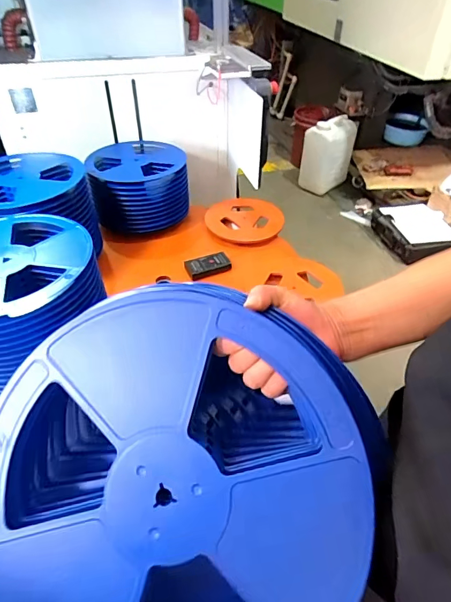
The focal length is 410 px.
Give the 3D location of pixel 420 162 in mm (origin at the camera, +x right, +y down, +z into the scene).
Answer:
(1286, -915, 2537)

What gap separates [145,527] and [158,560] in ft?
0.083

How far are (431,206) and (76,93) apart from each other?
1841mm

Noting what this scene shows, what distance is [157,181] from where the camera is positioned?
125.8cm

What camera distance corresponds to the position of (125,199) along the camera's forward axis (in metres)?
1.259

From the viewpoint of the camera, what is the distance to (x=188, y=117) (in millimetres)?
1523

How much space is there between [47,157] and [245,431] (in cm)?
106.0

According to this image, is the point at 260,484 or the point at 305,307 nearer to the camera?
the point at 260,484

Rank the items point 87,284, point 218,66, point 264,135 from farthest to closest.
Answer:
1. point 264,135
2. point 218,66
3. point 87,284

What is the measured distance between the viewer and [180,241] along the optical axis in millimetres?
1344

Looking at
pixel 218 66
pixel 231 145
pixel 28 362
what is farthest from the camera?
pixel 231 145

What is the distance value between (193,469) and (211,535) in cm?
5.1

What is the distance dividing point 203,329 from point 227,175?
151.0 centimetres

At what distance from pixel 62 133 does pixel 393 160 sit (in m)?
2.074

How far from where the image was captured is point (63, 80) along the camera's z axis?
1301mm

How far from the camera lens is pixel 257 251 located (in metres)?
1.321

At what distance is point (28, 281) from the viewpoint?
2.687 feet

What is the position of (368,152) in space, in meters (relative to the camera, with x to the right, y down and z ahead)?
(0.980, -1.013, 2.639)

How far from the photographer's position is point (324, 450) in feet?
1.089

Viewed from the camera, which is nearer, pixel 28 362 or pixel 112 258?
pixel 28 362

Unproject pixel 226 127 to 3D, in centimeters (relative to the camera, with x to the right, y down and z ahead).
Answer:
(0.6, -71.3, 160.9)

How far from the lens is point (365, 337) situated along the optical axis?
391mm
